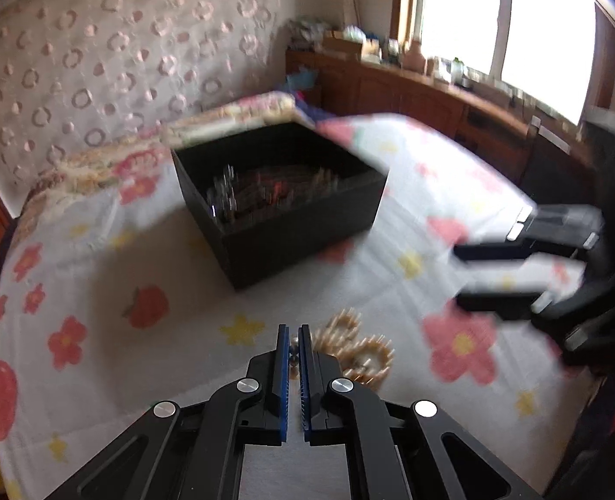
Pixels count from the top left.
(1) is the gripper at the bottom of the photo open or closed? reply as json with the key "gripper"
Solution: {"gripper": "closed"}
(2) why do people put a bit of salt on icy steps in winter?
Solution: to help melt the ice
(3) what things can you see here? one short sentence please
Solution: there's a flowery tablecloth, an open box with things inside, a beige beaded or knotted item, gripper arms, a wooden cabinet and a bright window.
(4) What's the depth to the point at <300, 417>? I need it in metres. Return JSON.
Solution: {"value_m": 0.122}
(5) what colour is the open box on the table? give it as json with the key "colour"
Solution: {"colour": "black"}
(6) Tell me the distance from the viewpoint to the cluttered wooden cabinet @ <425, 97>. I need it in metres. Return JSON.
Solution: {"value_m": 1.142}
